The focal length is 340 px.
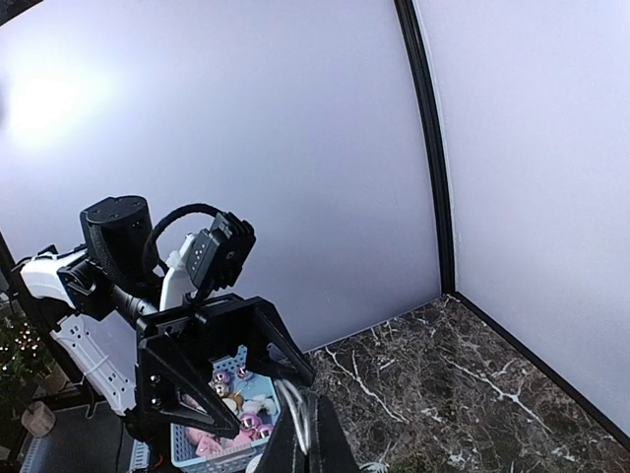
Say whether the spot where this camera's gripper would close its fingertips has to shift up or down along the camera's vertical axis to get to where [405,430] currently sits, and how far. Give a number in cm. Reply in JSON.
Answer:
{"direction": "down", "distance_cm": 28.3}

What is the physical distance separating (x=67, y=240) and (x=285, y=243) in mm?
480

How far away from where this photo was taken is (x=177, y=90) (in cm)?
56.2

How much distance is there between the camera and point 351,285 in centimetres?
79.4

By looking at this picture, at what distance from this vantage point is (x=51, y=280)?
0.338m

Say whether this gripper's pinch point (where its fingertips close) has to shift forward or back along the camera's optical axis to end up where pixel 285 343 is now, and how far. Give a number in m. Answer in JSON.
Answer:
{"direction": "forward", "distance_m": 0.162}

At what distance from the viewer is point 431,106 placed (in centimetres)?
67.3

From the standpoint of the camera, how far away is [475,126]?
57.6 cm

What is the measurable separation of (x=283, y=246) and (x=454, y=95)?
482 mm

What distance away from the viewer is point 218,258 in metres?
0.216

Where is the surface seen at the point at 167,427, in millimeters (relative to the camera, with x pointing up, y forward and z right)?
(-370, 549, -269)

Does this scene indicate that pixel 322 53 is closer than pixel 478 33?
No

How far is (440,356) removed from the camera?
63.6 cm

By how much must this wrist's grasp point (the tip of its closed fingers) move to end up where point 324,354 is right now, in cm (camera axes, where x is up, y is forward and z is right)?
(-21.6, 64.9, 4.2)

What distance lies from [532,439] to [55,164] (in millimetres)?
1002

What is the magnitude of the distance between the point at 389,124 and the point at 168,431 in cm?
77.9

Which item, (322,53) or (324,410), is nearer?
(324,410)

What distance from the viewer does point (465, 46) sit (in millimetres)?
511

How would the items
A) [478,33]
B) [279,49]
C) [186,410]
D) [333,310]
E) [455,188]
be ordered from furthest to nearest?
1. [333,310]
2. [455,188]
3. [279,49]
4. [478,33]
5. [186,410]

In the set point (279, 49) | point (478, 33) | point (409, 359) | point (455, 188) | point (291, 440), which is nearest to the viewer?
point (291, 440)

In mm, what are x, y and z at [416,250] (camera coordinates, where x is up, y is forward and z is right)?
(-33, 812, 277)

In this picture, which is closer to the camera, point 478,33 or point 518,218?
point 478,33

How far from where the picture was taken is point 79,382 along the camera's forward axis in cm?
67.7

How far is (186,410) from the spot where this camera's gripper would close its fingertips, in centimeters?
14.8

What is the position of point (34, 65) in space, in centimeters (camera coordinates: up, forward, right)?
(34.2, 45.9, -53.9)

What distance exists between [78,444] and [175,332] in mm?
714

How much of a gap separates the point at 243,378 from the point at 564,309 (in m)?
0.668
